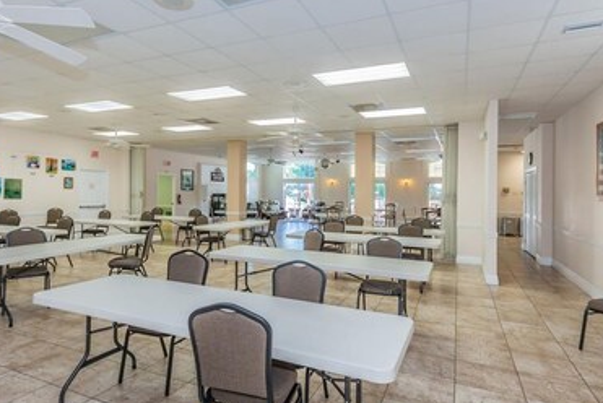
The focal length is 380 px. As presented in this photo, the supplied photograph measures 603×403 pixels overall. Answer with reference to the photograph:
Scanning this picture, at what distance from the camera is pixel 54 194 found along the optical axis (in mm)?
9895

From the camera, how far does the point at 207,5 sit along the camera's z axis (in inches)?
119

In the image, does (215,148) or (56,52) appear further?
(215,148)

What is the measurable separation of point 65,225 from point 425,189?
13468 millimetres

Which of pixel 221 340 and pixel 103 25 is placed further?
pixel 103 25

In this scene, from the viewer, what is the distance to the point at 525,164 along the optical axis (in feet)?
31.3

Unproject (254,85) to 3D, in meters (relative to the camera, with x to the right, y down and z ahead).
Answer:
(-0.66, -1.60, 5.23)

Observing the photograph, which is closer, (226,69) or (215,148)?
(226,69)

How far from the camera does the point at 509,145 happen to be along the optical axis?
1089cm

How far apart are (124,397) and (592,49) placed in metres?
5.27

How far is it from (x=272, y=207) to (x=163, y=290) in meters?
15.7

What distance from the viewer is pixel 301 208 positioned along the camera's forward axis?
20.5 metres

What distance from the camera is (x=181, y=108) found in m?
6.73

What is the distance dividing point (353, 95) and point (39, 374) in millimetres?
4992

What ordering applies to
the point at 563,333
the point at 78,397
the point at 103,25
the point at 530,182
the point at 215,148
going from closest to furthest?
1. the point at 78,397
2. the point at 103,25
3. the point at 563,333
4. the point at 530,182
5. the point at 215,148

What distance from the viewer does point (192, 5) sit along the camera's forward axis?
9.87 ft

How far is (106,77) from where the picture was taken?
16.0 ft

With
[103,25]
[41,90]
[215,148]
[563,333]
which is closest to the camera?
[103,25]

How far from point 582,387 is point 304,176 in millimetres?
18002

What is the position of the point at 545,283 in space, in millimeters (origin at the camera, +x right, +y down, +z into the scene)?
(3904, 1316, 6227)

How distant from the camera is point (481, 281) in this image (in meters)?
6.34

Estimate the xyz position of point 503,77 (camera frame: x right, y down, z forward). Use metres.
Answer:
(2.54, -1.57, 4.89)

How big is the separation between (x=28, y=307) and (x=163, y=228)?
27.0ft
